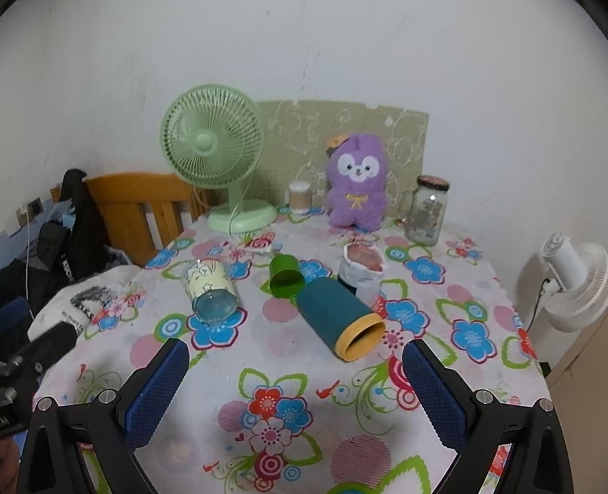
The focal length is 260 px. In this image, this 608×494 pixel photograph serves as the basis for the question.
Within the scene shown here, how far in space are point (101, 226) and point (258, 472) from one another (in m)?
1.038

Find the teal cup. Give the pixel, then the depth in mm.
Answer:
[339, 318], 274 mm

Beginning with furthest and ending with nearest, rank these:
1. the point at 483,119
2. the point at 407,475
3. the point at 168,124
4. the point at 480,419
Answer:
the point at 483,119 → the point at 168,124 → the point at 407,475 → the point at 480,419

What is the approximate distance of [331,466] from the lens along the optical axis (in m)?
0.171

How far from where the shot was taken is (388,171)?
0.606 meters

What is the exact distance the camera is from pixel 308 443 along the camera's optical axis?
0.193 meters

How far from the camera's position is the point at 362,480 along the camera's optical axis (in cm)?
15.6

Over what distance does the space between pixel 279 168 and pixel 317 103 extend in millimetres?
198

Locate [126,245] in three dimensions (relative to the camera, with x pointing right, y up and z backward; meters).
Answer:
(-0.700, 0.021, -0.850)

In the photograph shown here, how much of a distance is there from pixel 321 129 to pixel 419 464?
0.655 meters

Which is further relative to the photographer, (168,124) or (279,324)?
(168,124)

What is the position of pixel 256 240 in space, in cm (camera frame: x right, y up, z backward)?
(-10.0, 1.5, -54.0)

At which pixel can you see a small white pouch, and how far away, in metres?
(362, 269), 0.329 metres

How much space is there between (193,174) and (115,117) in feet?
1.770

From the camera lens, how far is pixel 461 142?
52.4 centimetres

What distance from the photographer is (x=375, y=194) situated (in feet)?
1.795

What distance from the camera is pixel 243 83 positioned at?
552 millimetres

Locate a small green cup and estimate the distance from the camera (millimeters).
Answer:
[285, 275], 379 millimeters

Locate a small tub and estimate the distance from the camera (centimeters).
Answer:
[300, 197], 63.6 centimeters

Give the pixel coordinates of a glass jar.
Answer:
[427, 209]

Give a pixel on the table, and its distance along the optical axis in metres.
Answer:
(482, 373), 0.244 metres

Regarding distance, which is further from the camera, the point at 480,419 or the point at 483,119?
the point at 483,119

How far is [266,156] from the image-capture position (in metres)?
0.648
